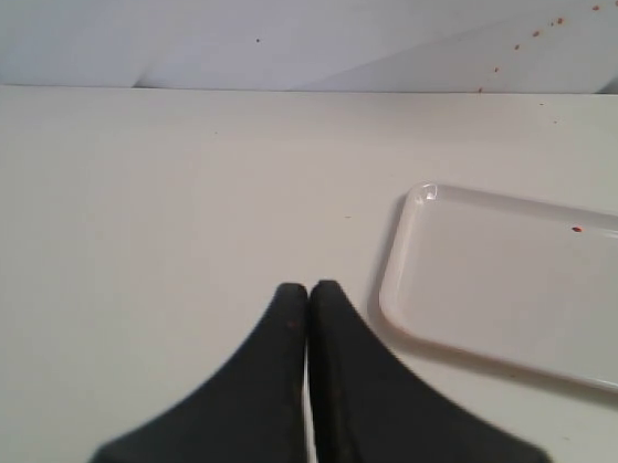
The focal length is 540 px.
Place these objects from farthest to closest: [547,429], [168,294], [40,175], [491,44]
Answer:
1. [491,44]
2. [40,175]
3. [168,294]
4. [547,429]

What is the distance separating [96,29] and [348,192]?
14.57 inches

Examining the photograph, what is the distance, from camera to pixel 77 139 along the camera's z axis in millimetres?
560

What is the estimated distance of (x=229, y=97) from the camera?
65.2 cm

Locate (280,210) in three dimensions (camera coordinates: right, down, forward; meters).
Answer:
(-0.025, -0.018, 0.466)

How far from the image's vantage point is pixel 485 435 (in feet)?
0.217

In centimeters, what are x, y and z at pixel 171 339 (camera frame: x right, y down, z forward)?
(-8.7, 6.9, 35.2)

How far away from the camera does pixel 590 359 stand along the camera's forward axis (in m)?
0.345

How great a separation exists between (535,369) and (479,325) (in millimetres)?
43

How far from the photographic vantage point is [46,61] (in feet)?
2.135

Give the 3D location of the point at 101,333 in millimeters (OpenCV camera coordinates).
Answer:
(-133, 65, 355)

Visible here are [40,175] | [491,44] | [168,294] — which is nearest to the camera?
[168,294]

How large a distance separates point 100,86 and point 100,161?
0.629ft

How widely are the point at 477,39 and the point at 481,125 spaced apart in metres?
0.110

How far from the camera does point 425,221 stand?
45.5cm

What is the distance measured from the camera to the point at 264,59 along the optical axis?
643 millimetres

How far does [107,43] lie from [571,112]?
552mm

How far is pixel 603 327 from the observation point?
0.367 m

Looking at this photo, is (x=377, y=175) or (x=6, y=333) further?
(x=377, y=175)

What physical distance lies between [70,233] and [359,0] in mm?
392

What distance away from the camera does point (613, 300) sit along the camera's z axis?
0.388 metres

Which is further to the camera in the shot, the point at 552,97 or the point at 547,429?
the point at 552,97
